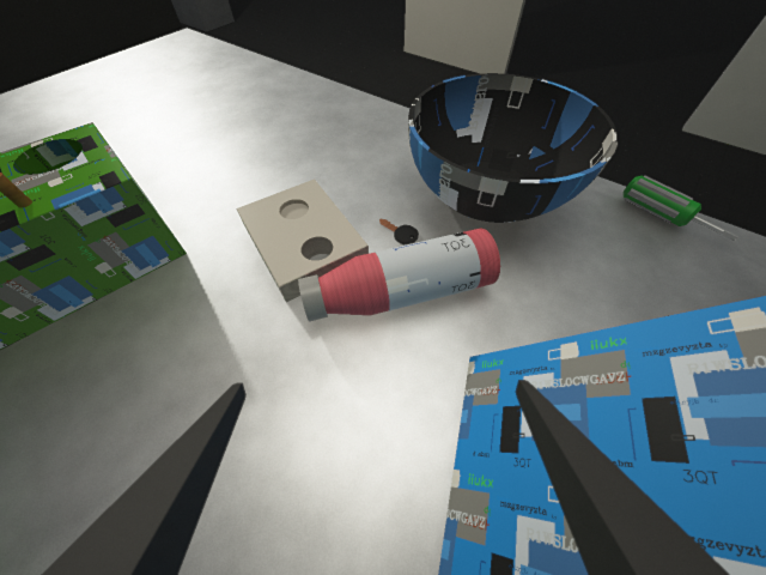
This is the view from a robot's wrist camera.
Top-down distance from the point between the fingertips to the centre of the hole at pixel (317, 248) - 14.3 cm
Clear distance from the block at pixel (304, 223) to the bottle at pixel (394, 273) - 0.6 cm
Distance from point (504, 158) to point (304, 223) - 21.4 cm
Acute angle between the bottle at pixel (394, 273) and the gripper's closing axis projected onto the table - 16 deg
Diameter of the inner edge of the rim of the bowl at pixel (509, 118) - 15.3 cm
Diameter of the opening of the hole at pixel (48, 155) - 4.3 cm
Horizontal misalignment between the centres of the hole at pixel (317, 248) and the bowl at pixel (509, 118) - 17.5 cm
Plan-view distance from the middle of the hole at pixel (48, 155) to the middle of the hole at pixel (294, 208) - 16.1 cm
